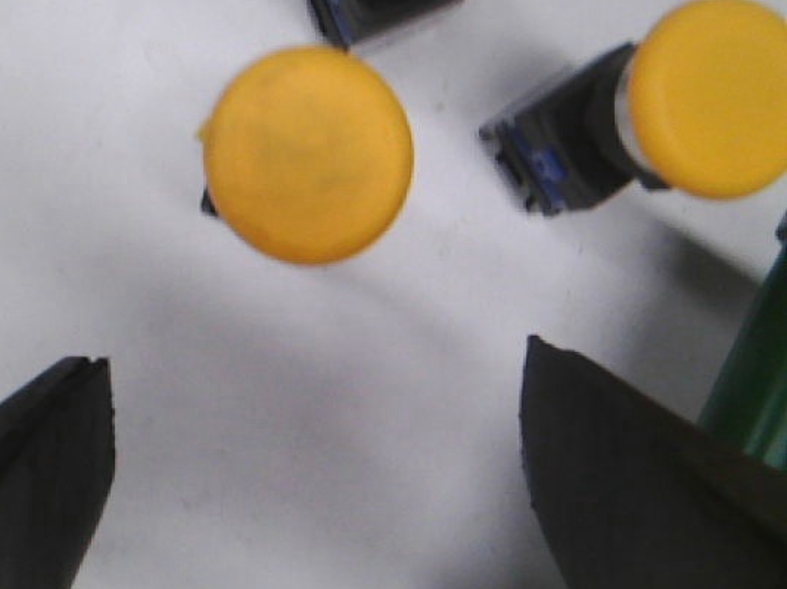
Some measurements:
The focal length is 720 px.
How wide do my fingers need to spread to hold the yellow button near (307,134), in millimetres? 38 millimetres
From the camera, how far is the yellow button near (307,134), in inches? 5.1 inches
